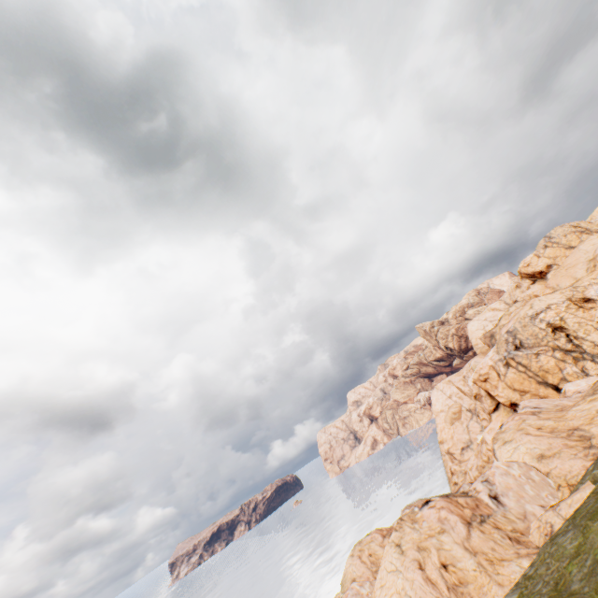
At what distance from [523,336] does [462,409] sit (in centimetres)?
3099

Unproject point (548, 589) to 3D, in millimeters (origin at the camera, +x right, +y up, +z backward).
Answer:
(14054, -16374, -16875)

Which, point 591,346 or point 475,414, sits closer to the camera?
point 591,346

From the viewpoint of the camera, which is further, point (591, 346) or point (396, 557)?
point (591, 346)

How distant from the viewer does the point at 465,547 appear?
20375 mm

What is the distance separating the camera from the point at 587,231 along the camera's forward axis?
62469mm

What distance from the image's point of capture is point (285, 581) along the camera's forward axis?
7812 centimetres

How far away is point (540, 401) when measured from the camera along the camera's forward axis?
38.1 m

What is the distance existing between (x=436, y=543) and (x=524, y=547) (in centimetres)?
543

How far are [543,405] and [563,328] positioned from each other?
17795mm

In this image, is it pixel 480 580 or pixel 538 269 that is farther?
pixel 538 269

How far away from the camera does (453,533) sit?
69.7ft

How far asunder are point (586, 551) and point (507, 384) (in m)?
43.3

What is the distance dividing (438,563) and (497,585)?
327cm

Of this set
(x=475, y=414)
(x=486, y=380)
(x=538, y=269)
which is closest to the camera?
(x=486, y=380)

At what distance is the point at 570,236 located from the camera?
63531 millimetres

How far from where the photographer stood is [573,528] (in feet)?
57.2

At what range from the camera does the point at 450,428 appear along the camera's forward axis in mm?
75312

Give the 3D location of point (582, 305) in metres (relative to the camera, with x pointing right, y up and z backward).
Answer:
(44.46, -0.95, -46.88)

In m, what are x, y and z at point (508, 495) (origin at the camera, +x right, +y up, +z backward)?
(16.69, -15.65, -23.80)

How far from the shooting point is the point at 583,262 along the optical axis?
51.8 m

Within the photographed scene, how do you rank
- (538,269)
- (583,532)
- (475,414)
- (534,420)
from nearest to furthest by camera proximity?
(583,532)
(534,420)
(538,269)
(475,414)

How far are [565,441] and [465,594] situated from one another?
17.5m
